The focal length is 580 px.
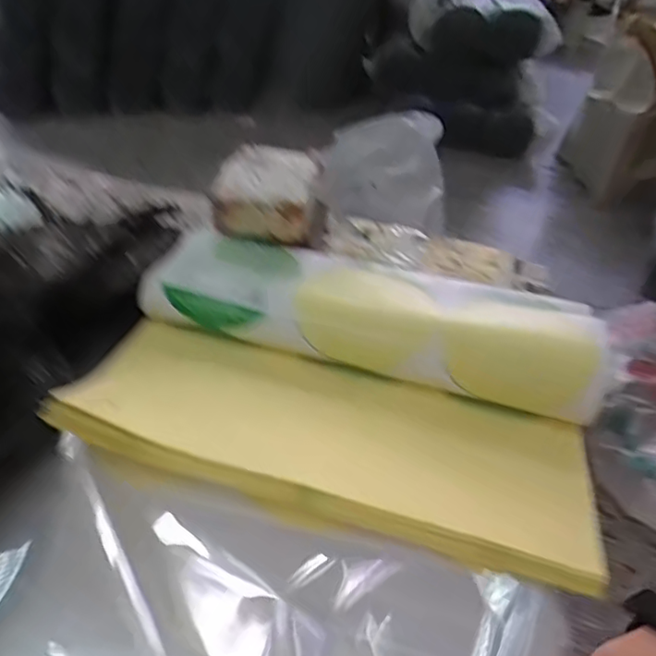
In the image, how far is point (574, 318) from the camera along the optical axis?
65.6 cm

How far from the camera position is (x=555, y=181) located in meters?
2.39

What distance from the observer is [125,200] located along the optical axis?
878 millimetres

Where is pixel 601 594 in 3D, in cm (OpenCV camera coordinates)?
(21.7, 21.2, 46.0)

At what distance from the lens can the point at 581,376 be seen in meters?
0.62

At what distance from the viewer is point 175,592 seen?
44.8 cm

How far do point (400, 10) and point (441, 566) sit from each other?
2.61 meters

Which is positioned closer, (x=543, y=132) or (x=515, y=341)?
(x=515, y=341)

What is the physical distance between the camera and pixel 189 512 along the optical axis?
1.646 ft

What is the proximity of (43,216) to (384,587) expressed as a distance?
699 millimetres

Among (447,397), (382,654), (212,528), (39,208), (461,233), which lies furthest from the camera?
(461,233)

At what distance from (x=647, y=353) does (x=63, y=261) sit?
133.6 centimetres

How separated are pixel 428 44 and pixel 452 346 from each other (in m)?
1.92

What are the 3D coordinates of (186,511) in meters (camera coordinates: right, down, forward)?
(-0.123, 0.159, 0.501)

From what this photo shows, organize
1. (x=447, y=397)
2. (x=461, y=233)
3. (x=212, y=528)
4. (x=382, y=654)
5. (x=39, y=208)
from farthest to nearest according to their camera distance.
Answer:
(x=461, y=233) → (x=39, y=208) → (x=447, y=397) → (x=212, y=528) → (x=382, y=654)

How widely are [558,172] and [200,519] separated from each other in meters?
2.31

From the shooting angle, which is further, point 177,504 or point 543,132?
point 543,132

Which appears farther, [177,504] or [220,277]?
[220,277]

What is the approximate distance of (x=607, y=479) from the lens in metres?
1.24

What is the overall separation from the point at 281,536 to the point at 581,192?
2.20 meters

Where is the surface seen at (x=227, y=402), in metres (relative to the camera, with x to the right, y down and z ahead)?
(-0.103, 0.076, 0.593)

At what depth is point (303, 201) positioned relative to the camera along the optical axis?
694 mm

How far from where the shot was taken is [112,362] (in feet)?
2.04
